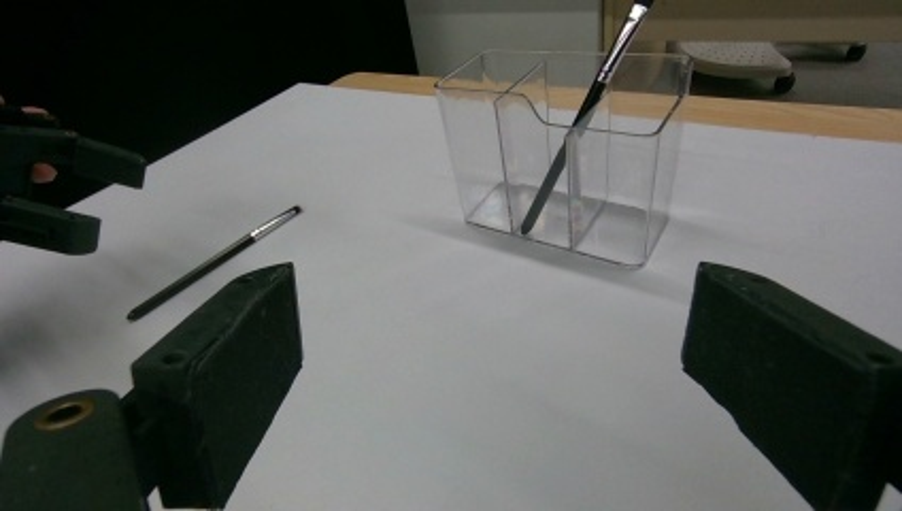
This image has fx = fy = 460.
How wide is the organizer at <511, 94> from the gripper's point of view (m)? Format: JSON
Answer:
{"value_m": 0.128}
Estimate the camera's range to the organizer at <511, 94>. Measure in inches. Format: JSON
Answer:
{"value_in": 9.4}
